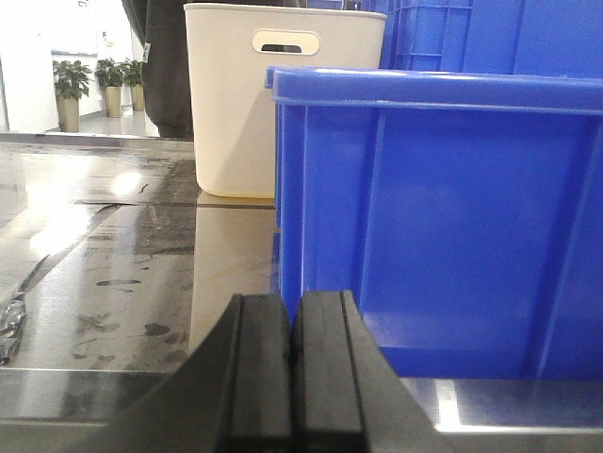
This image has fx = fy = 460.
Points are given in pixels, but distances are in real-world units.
direct distance the spot at pixel (446, 63)–the spot at pixel (597, 263): 39 cm
the spot at pixel (114, 423) observed depth: 7 cm
the spot at pixel (446, 63) camera range: 57 cm
camera-nearest of the spot at pixel (382, 115) and the spot at pixel (442, 320): the spot at pixel (382, 115)
depth reading for the spot at pixel (201, 54): 54 cm
